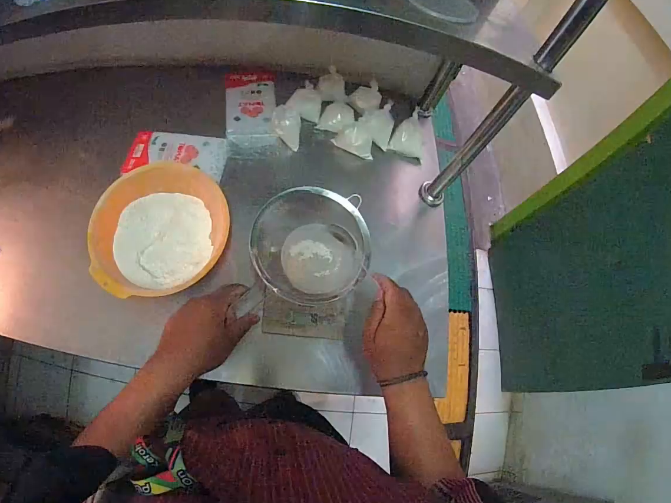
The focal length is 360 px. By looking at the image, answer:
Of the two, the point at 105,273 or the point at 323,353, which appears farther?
the point at 323,353

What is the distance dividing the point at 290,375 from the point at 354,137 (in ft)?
1.535

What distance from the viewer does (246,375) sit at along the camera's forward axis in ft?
1.801

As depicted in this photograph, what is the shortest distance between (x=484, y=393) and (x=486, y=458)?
0.295 m

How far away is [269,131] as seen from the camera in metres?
0.701

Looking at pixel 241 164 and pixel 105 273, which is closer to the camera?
pixel 105 273

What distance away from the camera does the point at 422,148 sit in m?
0.781

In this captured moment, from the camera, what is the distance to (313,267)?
1.833ft

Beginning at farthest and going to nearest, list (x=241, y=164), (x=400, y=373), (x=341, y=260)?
(x=241, y=164), (x=341, y=260), (x=400, y=373)

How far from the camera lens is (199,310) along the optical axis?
406 mm

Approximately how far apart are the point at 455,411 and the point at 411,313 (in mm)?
1198

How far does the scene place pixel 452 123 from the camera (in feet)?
6.665

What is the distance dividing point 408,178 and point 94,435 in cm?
72.5

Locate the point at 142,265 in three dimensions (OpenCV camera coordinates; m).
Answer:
(-0.310, 0.020, 0.525)

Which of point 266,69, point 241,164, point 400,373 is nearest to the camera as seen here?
point 400,373

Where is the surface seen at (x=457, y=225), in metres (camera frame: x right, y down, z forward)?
(0.597, -0.130, 1.702)

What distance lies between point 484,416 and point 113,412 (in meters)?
1.510

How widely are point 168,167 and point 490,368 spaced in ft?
4.947

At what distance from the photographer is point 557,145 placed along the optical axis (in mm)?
1424

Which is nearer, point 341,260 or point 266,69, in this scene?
point 341,260

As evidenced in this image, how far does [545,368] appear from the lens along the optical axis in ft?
4.193

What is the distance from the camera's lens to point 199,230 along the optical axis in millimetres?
595

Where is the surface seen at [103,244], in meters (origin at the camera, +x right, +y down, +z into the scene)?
(-0.362, -0.016, 0.487)
